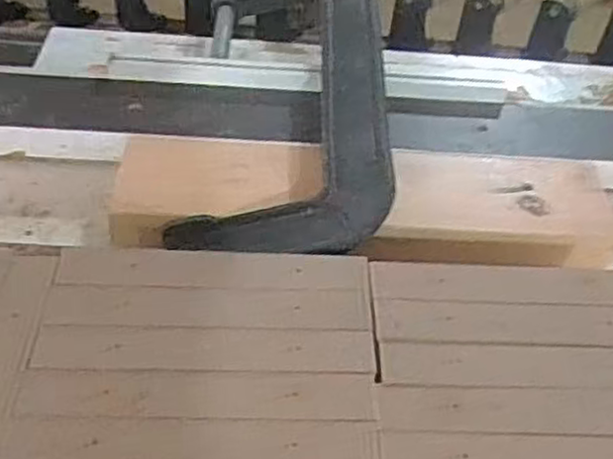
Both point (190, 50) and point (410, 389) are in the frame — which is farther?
point (190, 50)

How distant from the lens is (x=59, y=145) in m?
0.56

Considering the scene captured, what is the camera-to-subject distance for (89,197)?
548 millimetres

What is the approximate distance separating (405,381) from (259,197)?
19.5 centimetres

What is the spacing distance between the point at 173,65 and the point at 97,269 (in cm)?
24.5

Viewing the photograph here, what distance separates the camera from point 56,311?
15.35 inches

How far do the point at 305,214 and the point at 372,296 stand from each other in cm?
9.4

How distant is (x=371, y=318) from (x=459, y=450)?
0.09m

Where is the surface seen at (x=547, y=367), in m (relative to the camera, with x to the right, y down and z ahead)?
(0.129, 0.074, 0.381)

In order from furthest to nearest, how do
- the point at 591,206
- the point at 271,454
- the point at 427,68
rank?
the point at 427,68
the point at 591,206
the point at 271,454

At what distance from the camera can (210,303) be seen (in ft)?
1.30

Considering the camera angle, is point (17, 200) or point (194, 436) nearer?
point (194, 436)

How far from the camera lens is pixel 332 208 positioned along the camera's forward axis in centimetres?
47.2

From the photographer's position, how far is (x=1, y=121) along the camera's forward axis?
562mm

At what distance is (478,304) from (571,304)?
56mm

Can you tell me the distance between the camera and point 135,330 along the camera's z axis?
0.38 metres

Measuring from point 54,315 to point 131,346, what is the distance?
4.7 centimetres

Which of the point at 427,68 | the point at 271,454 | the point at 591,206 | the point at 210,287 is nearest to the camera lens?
the point at 271,454

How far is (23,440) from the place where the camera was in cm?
34.0

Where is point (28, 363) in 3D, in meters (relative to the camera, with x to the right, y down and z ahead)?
(-0.141, 0.068, 0.368)

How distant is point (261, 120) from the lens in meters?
0.57

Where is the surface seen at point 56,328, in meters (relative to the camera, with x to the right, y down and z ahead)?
(-0.132, 0.053, 0.383)
